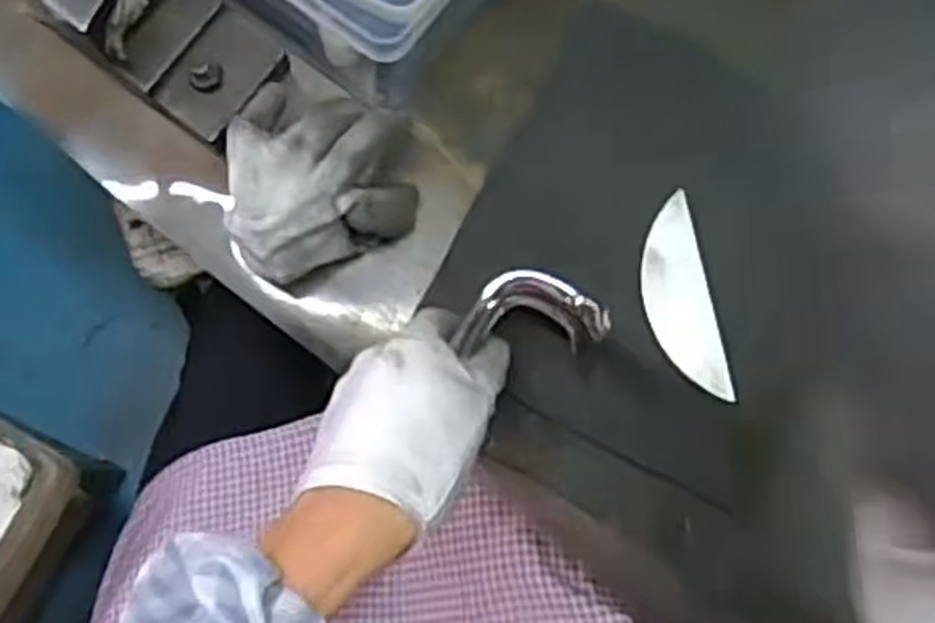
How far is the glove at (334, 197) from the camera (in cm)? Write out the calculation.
Endpoints: (285, 84), (285, 286)
Real span ≈ 9.8 cm
Span in the image = 286 - 84 = 202 px
Focal length ≈ 970 px
Depth = focal length * real span / span in the image = 970 * 9.8 / 202 = 47.1 cm
